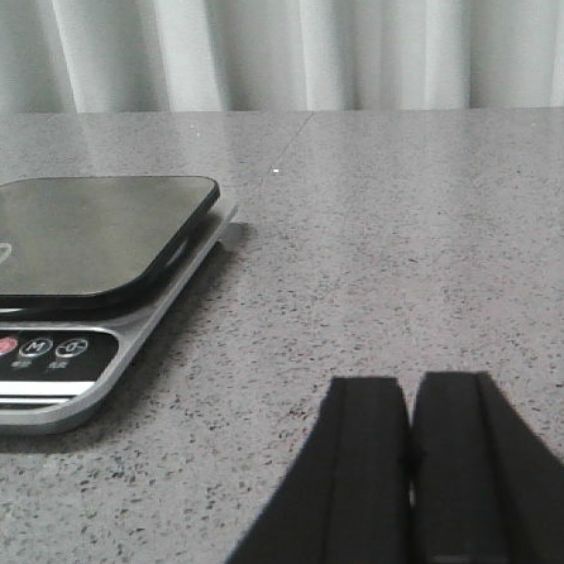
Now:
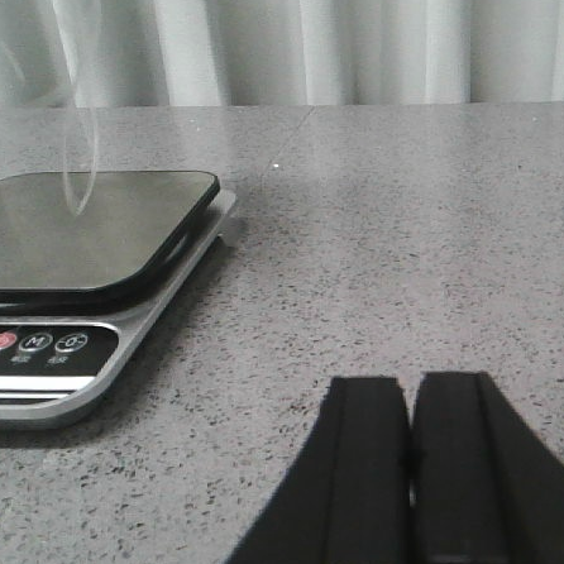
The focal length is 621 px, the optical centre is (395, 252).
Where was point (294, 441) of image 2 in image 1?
[293, 446]
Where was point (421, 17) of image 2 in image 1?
[421, 22]
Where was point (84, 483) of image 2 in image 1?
[83, 488]
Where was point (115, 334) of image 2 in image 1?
[115, 339]
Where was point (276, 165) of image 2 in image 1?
[276, 170]
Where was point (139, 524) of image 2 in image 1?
[139, 529]
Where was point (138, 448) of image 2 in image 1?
[138, 453]
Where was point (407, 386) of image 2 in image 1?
[407, 389]
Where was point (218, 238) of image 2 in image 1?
[217, 243]
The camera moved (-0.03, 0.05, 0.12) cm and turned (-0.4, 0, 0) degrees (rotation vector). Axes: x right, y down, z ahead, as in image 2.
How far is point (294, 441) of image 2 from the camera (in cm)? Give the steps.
Match in image 1: (293, 446)
Lens distortion: small
With the camera's turn undone = (293, 446) rotated by (0.4, 0, 0) degrees = (293, 441)
Shift in x = 293 - 294 = -1 px, too small to triangulate
Estimated depth ≈ 22.6 cm
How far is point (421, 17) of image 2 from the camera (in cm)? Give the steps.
Match in image 1: (421, 22)
Lens distortion: small
With the camera's turn undone = (421, 22) rotated by (0.4, 0, 0) degrees = (421, 17)
Shift in x = 421 - 421 = 0 px, too small to triangulate
Estimated depth ≈ 66.2 cm
